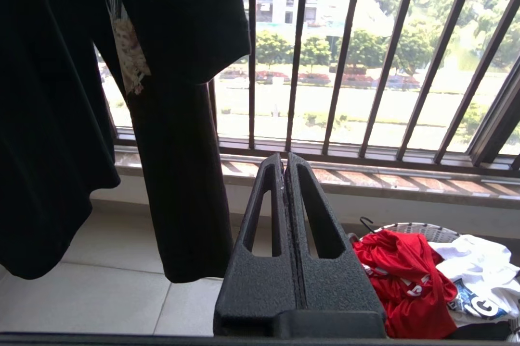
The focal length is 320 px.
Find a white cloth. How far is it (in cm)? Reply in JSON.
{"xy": [476, 267], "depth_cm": 71.2}
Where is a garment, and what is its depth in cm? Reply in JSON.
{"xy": [397, 256], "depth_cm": 64.8}
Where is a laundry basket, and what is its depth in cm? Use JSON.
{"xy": [438, 234], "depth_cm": 82.1}
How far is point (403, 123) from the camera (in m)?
1.004
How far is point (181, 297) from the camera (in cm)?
101.8
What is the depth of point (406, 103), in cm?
95.6
